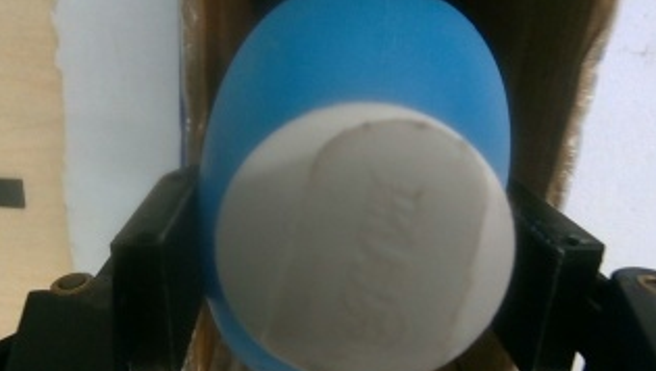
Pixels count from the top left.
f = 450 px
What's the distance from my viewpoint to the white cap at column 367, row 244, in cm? Approx. 6.9 centimeters
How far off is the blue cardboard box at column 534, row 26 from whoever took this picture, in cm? Approx. 13.4 centimeters
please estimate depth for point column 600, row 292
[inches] Approx. 3.0 inches
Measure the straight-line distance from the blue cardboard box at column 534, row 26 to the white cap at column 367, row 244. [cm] Approx. 10.0 centimeters
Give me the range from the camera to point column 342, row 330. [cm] Approx. 7.1 centimeters
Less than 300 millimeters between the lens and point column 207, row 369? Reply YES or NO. YES
